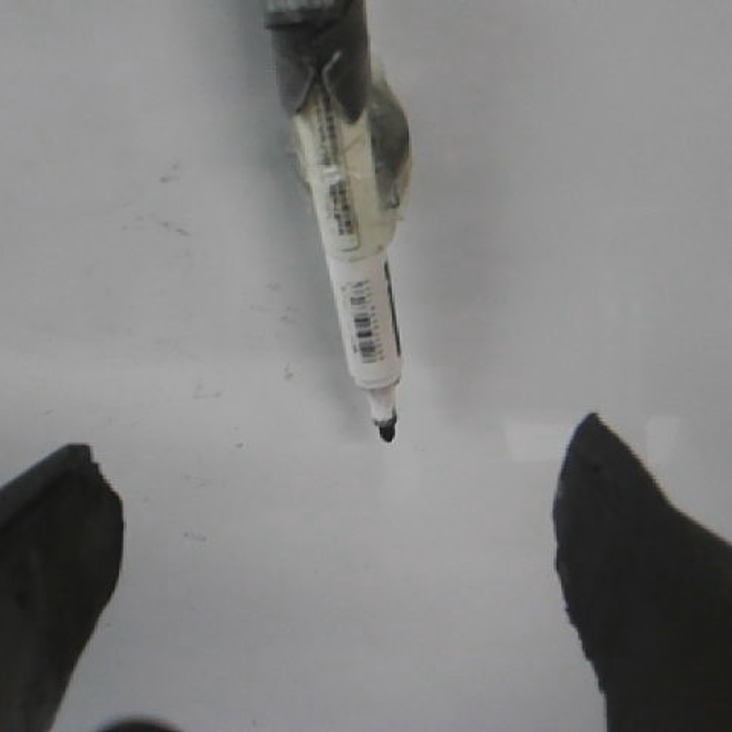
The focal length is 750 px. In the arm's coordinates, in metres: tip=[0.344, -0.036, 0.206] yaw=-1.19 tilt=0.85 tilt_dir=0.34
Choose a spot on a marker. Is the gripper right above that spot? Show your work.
Marker: at (343, 110)
Where the gripper would land: (297, 662)
Error right in the image ~ 0.000 m
Error up in the image ~ 0.088 m
Image right, in the arm's axes = (cos(yaw), sin(yaw)) = (cos(-1.19), sin(-1.19)) = (0.372, -0.928)
Image up, in the arm's axes = (-sin(yaw), cos(yaw)) = (0.928, 0.372)
Move = error right * image right + error up * image up = 0.000 * (0.372, -0.928) + 0.088 * (0.928, 0.372) = (0.082, 0.033) m
Goal = tip + move = (0.344, -0.036) + (0.082, 0.033) = (0.426, -0.003) m
Distance to move = sqrt(0.082**2 + 0.033**2) = 0.088 m
Lined up (within 0.02 m)? 0.088 >= 0.02, so no
